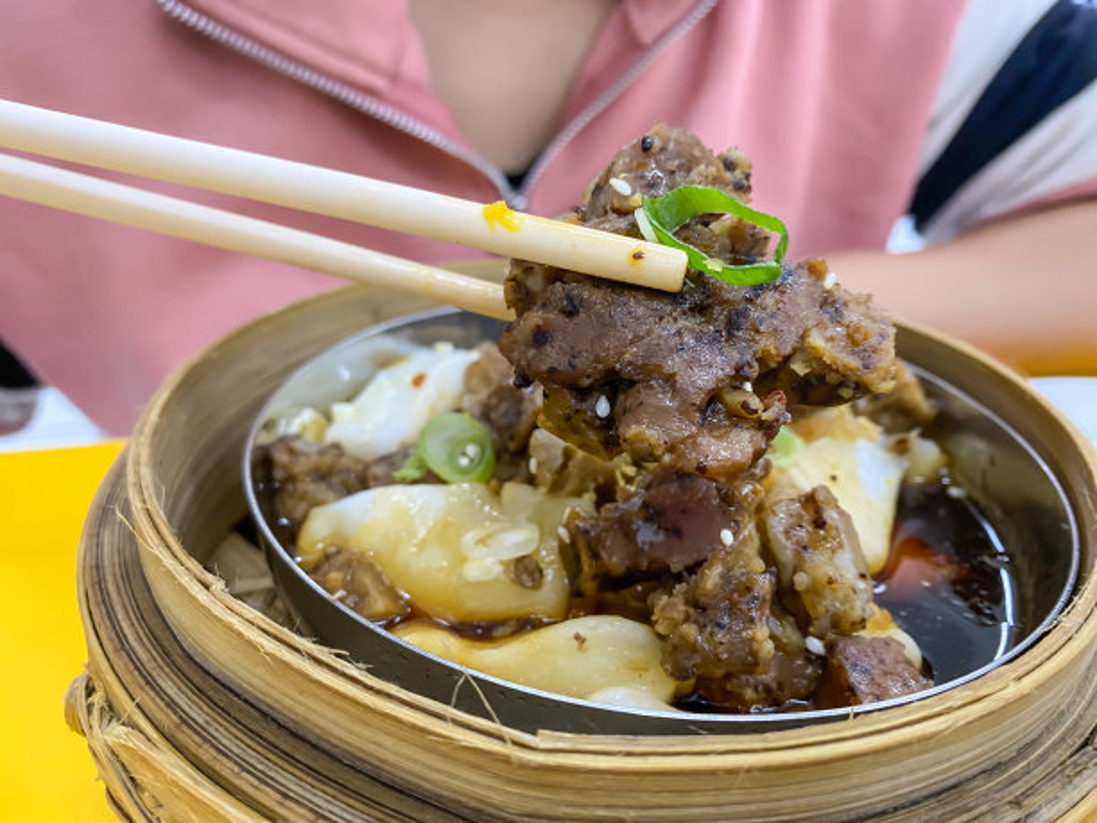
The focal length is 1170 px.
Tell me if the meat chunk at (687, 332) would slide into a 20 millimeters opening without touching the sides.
no
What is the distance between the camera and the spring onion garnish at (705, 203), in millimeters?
Approximately 137 millimeters.
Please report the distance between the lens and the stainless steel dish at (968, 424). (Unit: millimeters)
Depth: 185 millimeters.
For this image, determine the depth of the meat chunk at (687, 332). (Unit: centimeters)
13.5 centimeters.
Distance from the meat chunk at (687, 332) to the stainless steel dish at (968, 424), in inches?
Best guess: 2.8 inches.
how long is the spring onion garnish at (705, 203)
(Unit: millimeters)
18 millimeters.
